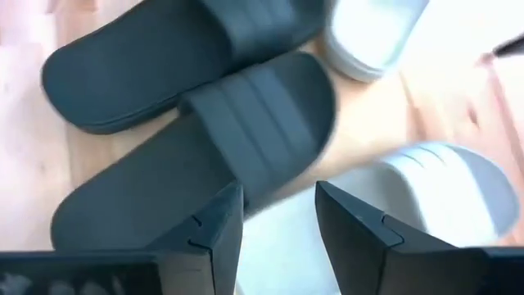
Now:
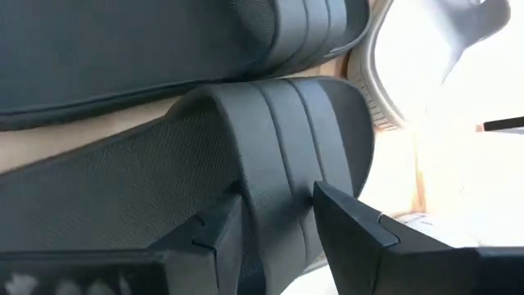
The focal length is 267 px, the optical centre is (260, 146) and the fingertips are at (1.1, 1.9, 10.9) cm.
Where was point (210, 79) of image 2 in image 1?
[209, 80]
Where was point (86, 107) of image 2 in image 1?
[140, 114]
